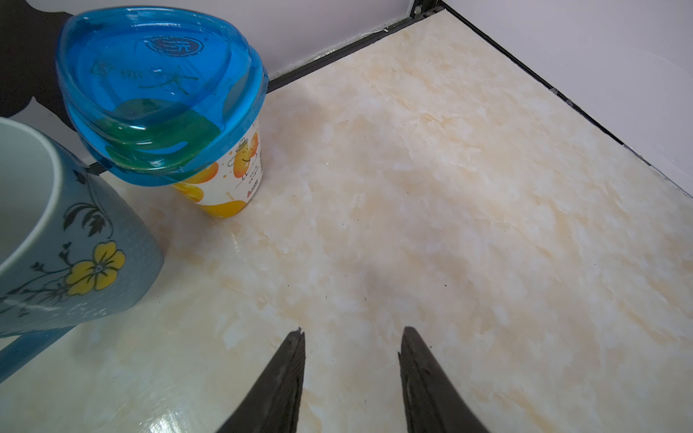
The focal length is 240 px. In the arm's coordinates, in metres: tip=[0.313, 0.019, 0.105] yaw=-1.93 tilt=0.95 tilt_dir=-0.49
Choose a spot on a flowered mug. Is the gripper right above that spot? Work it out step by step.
Flowered mug: pixel (80, 253)
Going straight down, the gripper lands at: (326, 342)
Gap right in the image ≈ -0.112 m
Gap up in the image ≈ 0.033 m
Image right, in the arm's axes = (cos(yaw), sin(yaw)) = (cos(-1.93), sin(-1.93)) = (-0.352, -0.936)
Image up, in the arm's axes = (-sin(yaw), cos(yaw)) = (0.936, -0.352)
Move = gap right × image right + gap up × image up = -0.112 × (-0.352, -0.936) + 0.033 × (0.936, -0.352) = (0.070, 0.093) m
Goal = tip + move = (0.313, 0.019) + (0.070, 0.093) = (0.383, 0.112) m
Length of the move = √(0.070² + 0.093²) = 0.116 m
Lined up (within 0.02 m)? 0.116 ≥ 0.02, so no
